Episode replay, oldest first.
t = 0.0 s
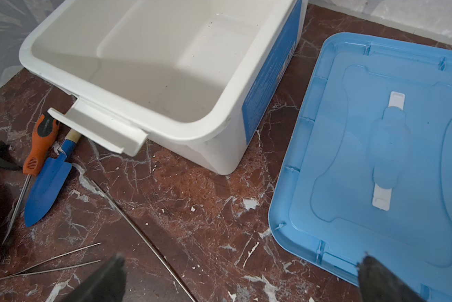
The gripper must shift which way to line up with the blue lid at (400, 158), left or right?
right
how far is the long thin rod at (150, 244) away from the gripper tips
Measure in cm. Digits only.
25.2
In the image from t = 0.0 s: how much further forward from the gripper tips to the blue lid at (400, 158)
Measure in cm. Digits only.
19.2
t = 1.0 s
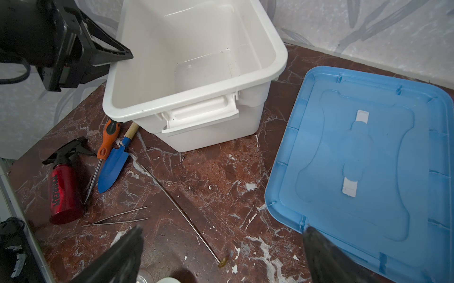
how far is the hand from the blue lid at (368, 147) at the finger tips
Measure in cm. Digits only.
32.9
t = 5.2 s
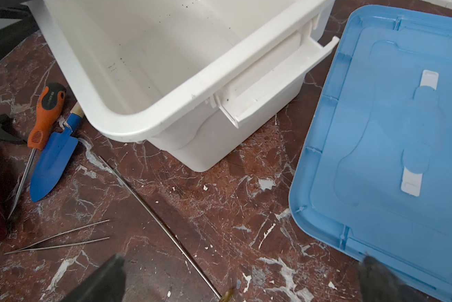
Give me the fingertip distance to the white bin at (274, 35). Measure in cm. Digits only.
13.9
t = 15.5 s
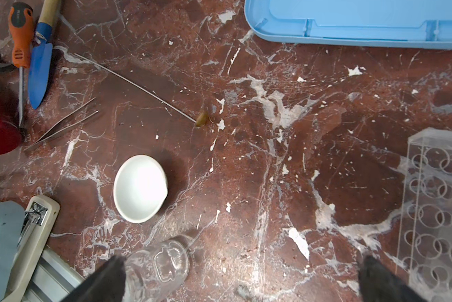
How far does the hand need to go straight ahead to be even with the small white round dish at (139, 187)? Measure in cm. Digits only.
14.8
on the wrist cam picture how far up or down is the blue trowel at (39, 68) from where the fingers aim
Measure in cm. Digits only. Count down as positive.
-1.0
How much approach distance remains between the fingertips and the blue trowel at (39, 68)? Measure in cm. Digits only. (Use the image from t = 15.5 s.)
30.1
